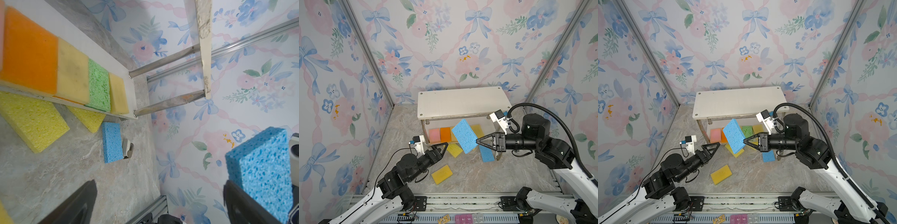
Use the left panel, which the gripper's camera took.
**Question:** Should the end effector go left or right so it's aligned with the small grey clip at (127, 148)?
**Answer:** Left.

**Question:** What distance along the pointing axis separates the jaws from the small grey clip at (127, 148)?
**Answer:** ~32.0 cm.

